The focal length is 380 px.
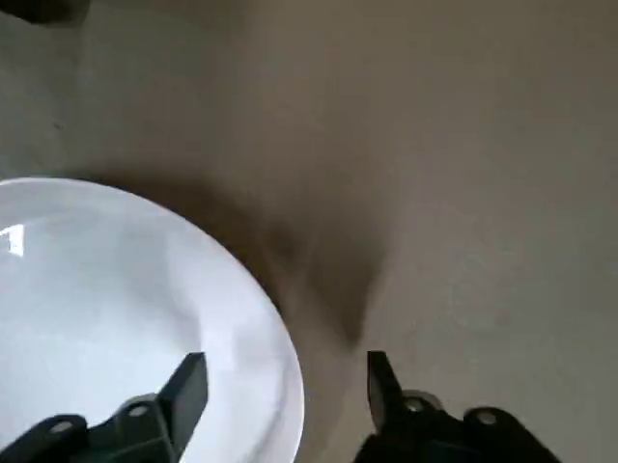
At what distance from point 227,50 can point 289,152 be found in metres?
0.043

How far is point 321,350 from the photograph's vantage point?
169 mm

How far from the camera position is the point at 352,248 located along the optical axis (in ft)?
0.511

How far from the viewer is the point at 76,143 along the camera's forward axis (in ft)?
0.481

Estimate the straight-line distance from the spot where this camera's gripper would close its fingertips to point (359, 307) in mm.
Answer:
38

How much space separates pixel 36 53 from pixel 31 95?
0.015 meters

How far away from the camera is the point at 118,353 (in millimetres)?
171

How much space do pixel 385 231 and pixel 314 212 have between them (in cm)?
3.0

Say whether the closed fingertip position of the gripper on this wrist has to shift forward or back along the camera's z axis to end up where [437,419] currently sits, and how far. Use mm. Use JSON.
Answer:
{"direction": "back", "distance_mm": 58}

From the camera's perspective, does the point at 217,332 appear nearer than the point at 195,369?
No

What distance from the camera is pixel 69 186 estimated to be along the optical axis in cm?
13.4

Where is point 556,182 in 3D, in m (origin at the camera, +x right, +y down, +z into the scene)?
(0.098, -0.020, 0.147)

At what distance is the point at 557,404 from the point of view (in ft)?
0.573

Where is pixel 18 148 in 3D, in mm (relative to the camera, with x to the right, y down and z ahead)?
(-116, -34, 147)

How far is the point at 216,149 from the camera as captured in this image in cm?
14.6

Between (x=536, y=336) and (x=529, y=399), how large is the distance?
3.4cm

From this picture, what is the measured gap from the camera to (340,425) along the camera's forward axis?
18.0cm

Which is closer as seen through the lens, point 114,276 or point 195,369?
point 195,369

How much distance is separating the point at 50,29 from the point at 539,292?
8.63 inches

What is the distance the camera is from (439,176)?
0.147 m

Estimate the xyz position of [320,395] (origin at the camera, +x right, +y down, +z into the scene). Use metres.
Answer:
(0.005, 0.077, 0.175)

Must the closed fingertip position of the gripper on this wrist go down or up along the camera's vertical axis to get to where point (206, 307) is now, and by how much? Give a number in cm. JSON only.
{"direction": "up", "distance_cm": 2.3}

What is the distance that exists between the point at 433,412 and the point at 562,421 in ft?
0.407

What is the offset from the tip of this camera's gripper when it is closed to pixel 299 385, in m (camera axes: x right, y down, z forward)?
(0.004, 0.010, 0.003)
